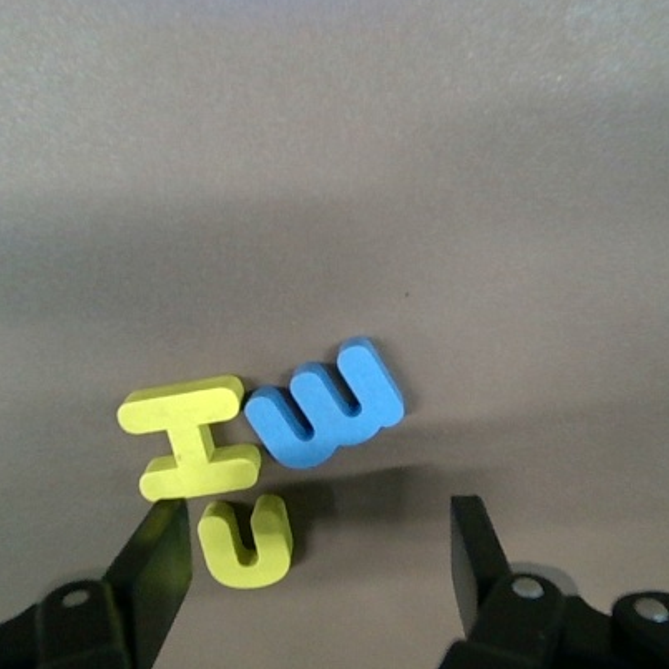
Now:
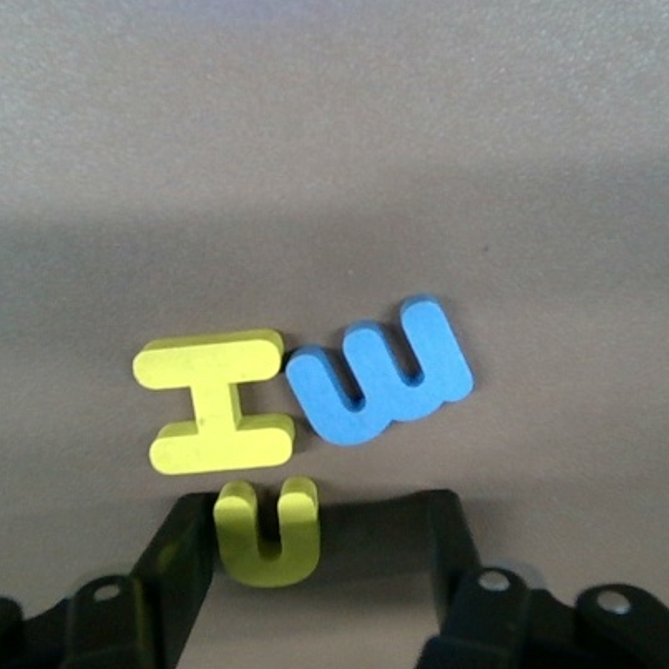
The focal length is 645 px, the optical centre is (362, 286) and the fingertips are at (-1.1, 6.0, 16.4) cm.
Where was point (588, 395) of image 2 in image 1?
[510, 411]
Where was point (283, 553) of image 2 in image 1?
[259, 560]
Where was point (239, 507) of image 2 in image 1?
[218, 526]
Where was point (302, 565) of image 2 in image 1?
[277, 569]
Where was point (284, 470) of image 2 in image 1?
[255, 489]
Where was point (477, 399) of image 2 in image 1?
[410, 421]
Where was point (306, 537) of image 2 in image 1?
[278, 548]
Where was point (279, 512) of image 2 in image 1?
[252, 527]
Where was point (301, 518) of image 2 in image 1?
[273, 533]
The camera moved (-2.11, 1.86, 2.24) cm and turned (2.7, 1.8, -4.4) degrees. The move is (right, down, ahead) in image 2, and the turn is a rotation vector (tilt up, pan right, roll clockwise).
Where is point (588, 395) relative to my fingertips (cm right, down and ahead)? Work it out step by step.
In image 1: (510, 411)
Lens distortion: small
Corrected for the turn = (510, 411) rotated by (-2.7, -1.8, 4.4) degrees = (479, 452)
Parallax in x = 479 - 588 = -109 px
Pixels from centre = 479 - 362 = 117 px
Depth = (focal length * move right - pixels from centre * move ahead) / parallax = (645 * (-2.11) - 117 * 2.24) / (-109) = (-1360.95 - 262.08) / (-109) = -1623.03 / (-109) = 14.9 cm
Right of the camera = (x - centre x) * depth / focal length = (588 - 362) * 14.9 / 645 = 5.2 cm
Down from the camera = (y - centre y) * depth / focal length = (395 - 286) * 14.9 / 645 = 2.5 cm
Offset = (right, down, depth) - fingertips = (5.2, 2.5, 14.9) - (-1.1, 6.0, 16.4) = (6.3, -3.5, -1.5) cm
Between the fingers? no
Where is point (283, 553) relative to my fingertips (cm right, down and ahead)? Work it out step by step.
In image 1: (259, 560)
Lens distortion: small
Corrected for the turn = (259, 560) rotated by (-2.7, -1.8, 4.4) degrees = (213, 589)
Parallax in x = 213 - 283 = -70 px
Pixels from centre = 213 - 362 = -149 px
Depth = (focal length * move right - pixels from centre * move ahead) / parallax = (645 * (-2.11) - (-149) * 2.24) / (-70) = (-1360.95 - (-333.76)) / (-70) = -1027.19 / (-70) = 14.7 cm
Right of the camera = (x - centre x) * depth / focal length = (283 - 362) * 14.7 / 645 = -1.8 cm
Down from the camera = (y - centre y) * depth / focal length = (553 - 286) * 14.7 / 645 = 6.1 cm
Offset = (right, down, depth) - fingertips = (-1.8, 6.1, 14.7) - (-1.1, 6.0, 16.4) = (-0.7, 0.1, -1.7) cm
Between the fingers? yes
